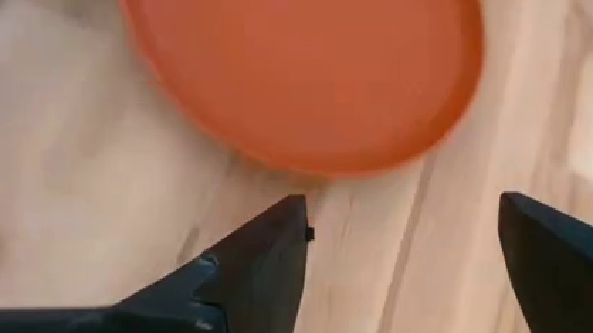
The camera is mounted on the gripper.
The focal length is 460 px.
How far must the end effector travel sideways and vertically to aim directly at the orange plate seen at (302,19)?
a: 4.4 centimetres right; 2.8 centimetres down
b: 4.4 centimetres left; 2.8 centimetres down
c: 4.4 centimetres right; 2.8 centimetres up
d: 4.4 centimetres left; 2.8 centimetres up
d
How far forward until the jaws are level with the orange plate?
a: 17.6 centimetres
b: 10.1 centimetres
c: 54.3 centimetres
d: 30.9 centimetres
a
